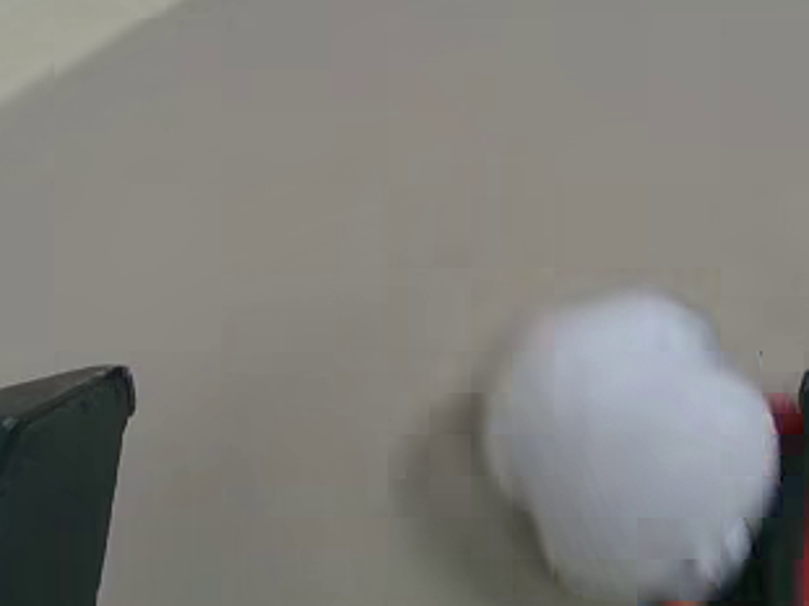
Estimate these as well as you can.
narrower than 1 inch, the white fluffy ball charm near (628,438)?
No
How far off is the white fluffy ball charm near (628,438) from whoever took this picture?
21.6 centimetres
